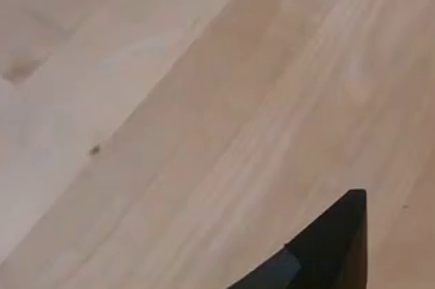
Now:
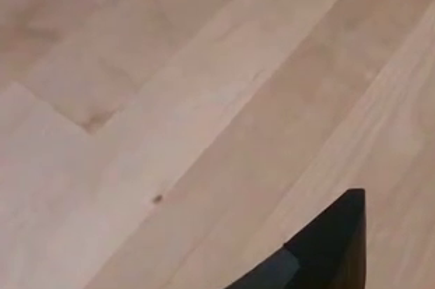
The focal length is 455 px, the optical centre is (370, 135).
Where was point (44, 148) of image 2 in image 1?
out of view
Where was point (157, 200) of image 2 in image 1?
[94, 151]
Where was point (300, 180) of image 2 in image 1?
[245, 128]
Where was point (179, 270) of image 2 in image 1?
[121, 222]
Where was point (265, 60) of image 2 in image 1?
[204, 5]
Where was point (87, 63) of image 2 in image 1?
[7, 10]
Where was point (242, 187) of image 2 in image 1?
[185, 136]
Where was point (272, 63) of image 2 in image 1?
[212, 8]
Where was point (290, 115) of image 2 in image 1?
[233, 61]
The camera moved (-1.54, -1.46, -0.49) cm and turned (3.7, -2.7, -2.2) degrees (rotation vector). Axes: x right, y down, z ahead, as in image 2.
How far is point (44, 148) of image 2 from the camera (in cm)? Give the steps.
In image 1: out of view, so can't triangulate
Estimated depth ≈ 21.3 cm
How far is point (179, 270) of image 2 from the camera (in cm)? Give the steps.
In image 1: (121, 222)
Lens distortion: small
Without the rotation = (121, 222) rotated by (-3.7, 2.7, 2.2) degrees = (141, 241)
Disparity in x = 141 - 179 = -38 px
Pixels from centre = 141 - 370 = -229 px
Depth = (focal length * move right - pixels from centre * move ahead) / disparity = (455 * (-1.54) - (-229) * (-0.49)) / (-38) = (-700.7 - 112.21) / (-38) = -812.91 / (-38) = 21.4 cm
